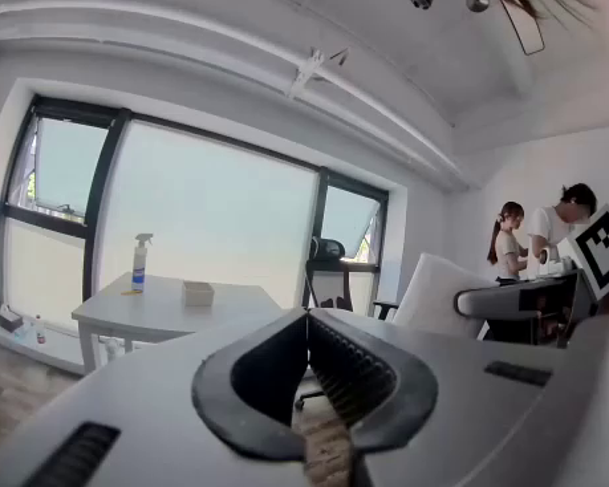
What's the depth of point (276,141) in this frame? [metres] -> About 1.259 m.
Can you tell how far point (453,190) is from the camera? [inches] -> Maybe 84.4 in.
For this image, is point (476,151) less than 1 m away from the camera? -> no
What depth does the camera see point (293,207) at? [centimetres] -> That's 166.9 cm.
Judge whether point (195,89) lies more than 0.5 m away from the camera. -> yes
